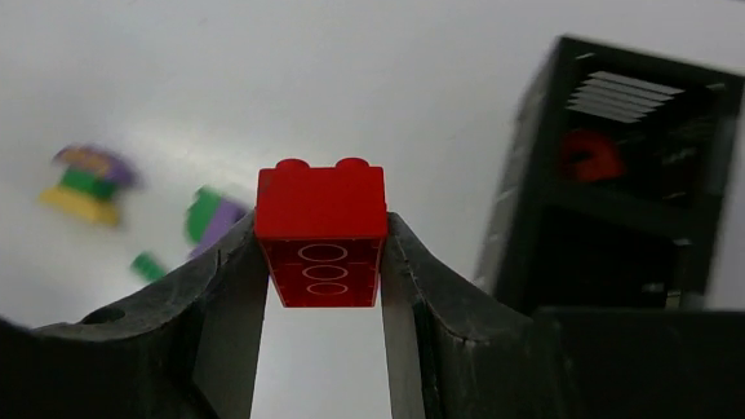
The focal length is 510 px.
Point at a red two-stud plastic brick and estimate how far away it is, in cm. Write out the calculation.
Location: (322, 225)
Endpoints: (256, 232), (387, 232)
Span in pixels = 387 - 256 = 131 px
Physical span: about 3.2 cm
Depth = focal length * physical span / span in pixels = 510 * 3.2 / 131 = 12.5 cm
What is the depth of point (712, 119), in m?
0.285
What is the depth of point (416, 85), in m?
0.446
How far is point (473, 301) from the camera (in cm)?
8.2
